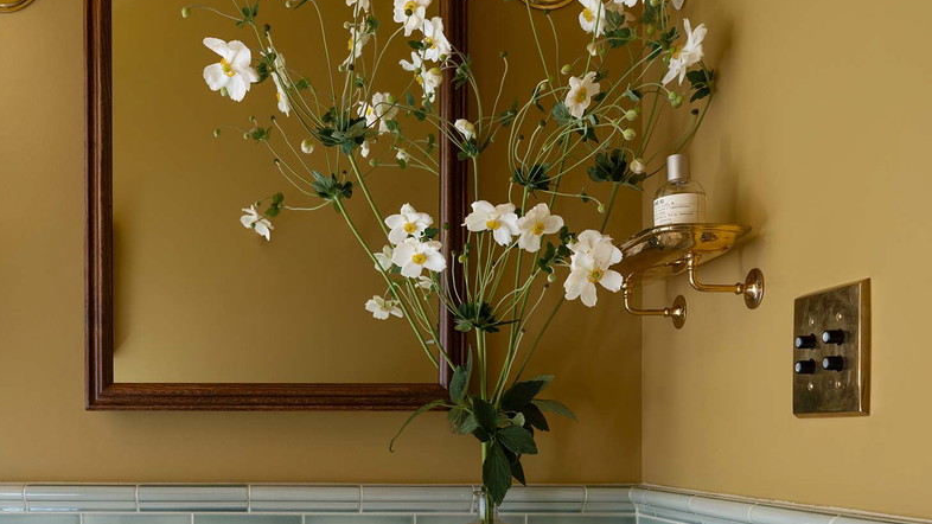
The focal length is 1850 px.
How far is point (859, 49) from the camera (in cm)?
179.6
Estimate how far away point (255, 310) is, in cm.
233.0
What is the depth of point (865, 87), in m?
1.786
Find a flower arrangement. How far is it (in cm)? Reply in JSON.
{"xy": [518, 135], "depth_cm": 234.4}
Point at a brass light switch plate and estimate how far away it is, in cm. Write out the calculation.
Location: (832, 351)
Edge pixels: (827, 414), (837, 287)
Size in the image = √((837 − 827)² + (414 − 287)²) = 127 px
True size ≈ 12.5 cm
Distance from the camera = focal length × true size ÷ size in the image = 1850 × 12.5 ÷ 127 = 182.1 cm
